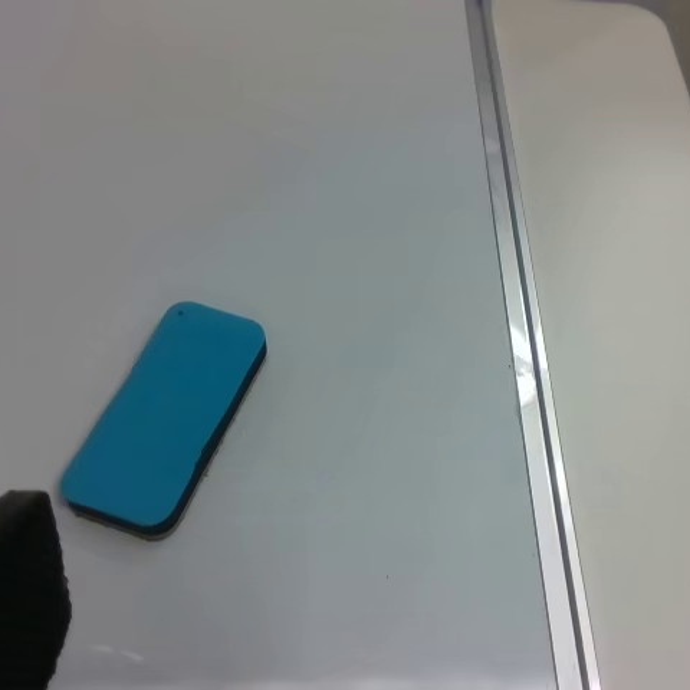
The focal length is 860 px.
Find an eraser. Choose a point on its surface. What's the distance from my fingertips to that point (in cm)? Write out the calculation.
Where the fingertips would meet: pixel (438, 572), depth ≈ 12.0 cm
Eraser: pixel (166, 417), depth ≈ 37.7 cm
Forward = object depth − fingertip depth = 37.7 − 12.0 = 25.7 cm
Right of the fingertips ≈ -10.8 cm
Down from the fingertips ≈ -0.2 cm
Distance = √(forward² + right² + down²) = √(25.7² + (-10.8)² + (-0.2)²) = 27.9 cm
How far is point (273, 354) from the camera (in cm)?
42.3
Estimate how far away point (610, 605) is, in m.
0.355
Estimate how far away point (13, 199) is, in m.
0.479
